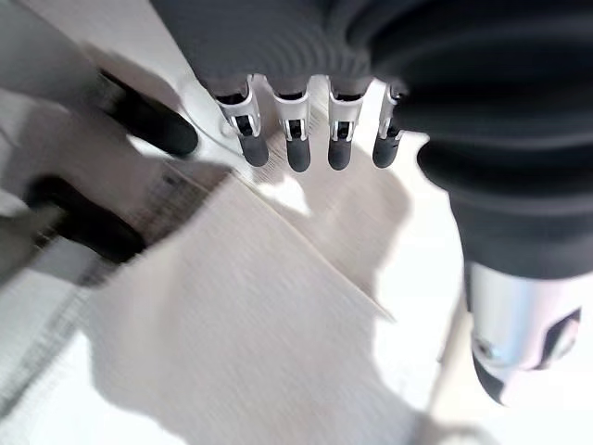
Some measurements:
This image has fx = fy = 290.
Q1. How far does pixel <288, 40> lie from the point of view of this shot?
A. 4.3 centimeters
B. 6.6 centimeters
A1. B

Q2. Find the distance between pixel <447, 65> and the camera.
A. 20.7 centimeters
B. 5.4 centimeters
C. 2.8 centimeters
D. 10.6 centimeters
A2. B

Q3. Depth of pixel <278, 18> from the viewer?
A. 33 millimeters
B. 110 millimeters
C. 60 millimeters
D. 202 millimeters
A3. C

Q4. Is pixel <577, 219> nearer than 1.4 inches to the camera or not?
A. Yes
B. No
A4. B

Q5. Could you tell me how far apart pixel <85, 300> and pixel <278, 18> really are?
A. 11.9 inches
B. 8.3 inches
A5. B

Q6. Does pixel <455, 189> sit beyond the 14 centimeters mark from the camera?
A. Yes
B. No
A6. B

